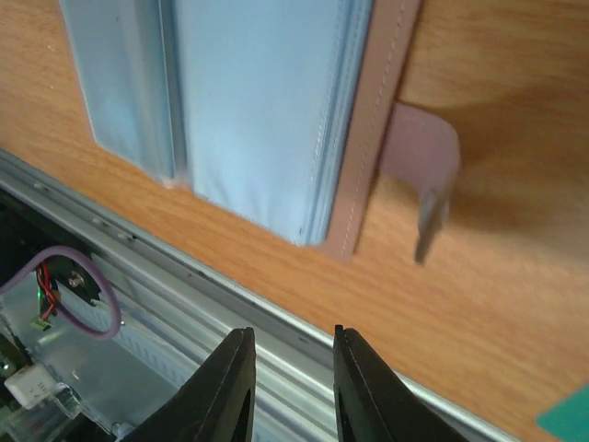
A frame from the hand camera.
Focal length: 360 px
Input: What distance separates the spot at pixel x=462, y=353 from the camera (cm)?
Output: 13 centimetres.
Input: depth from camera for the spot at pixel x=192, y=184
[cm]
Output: 15 centimetres.
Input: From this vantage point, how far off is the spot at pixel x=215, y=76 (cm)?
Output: 12 centimetres.
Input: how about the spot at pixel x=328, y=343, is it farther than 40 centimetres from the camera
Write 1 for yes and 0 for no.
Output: 0
